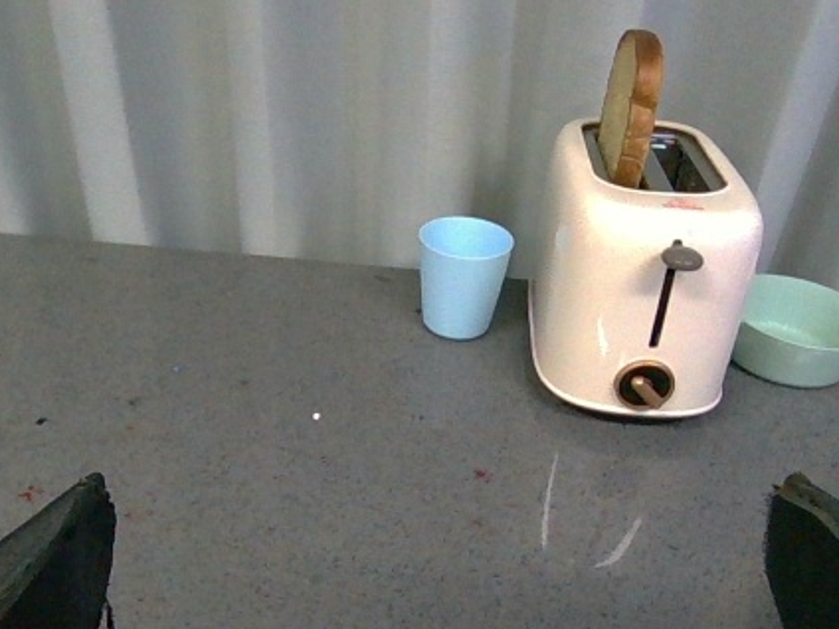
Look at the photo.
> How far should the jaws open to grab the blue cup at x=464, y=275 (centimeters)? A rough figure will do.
I'd estimate 7 centimeters.
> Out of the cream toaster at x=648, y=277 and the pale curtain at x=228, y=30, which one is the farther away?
The pale curtain is further away.
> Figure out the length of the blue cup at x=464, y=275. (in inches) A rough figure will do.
I make the blue cup at x=464, y=275 about 4 inches.
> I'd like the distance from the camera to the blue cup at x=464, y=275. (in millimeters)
I'd estimate 618 millimeters.
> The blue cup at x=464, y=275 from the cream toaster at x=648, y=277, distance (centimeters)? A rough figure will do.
approx 16 centimeters
